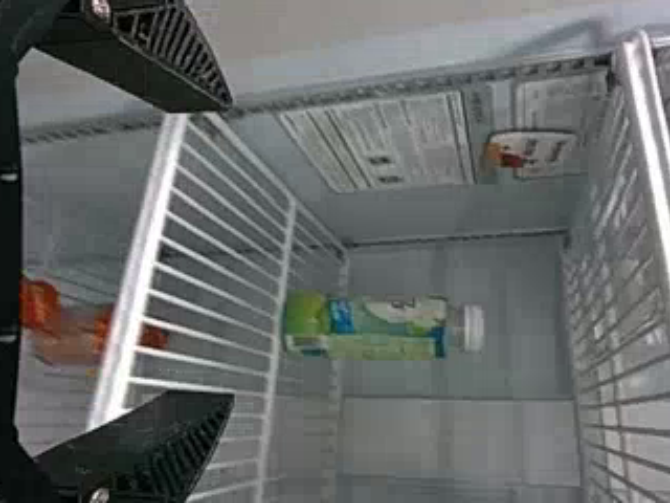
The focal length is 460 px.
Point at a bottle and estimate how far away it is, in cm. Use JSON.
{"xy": [338, 327], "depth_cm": 39.5}
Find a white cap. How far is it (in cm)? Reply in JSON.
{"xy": [474, 315], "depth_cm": 39.5}
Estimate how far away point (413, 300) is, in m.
0.400
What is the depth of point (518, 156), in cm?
37.9
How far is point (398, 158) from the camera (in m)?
0.399
